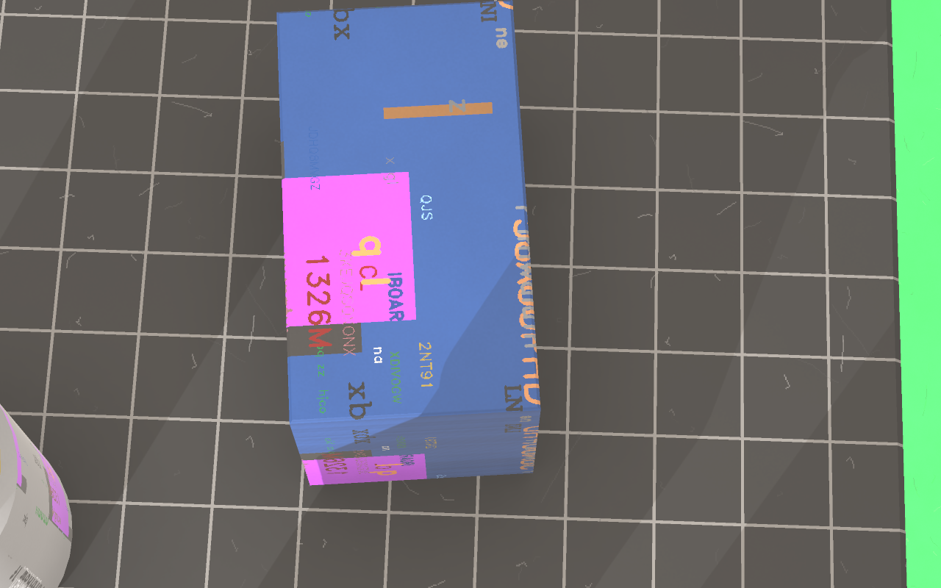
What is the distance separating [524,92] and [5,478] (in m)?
0.207

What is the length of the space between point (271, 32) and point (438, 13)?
94mm

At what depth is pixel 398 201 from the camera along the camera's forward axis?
550 mm

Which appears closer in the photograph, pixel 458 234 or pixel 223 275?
pixel 458 234

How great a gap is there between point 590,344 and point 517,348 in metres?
0.079

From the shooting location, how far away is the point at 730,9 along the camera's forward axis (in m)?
0.646

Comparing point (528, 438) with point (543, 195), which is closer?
point (528, 438)

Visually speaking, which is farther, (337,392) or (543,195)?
(543,195)

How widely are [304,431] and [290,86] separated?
92 mm

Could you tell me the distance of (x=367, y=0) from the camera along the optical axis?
2.124 feet

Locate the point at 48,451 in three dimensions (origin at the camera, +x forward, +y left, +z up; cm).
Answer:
(60.4, 12.0, -4.5)

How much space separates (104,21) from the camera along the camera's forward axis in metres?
0.645

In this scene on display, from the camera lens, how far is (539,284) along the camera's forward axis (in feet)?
2.033

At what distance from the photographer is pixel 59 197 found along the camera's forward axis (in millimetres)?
628

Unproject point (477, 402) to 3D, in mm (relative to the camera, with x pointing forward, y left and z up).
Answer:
(534, -2, -27)

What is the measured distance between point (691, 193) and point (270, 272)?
12.7 cm

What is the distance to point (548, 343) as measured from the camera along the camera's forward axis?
614 mm

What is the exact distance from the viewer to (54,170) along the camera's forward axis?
63.0 centimetres

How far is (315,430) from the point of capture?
1.773 ft

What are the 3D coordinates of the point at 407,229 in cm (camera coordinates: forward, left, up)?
(54.8, 1.6, 1.7)

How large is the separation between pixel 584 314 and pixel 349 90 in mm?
105
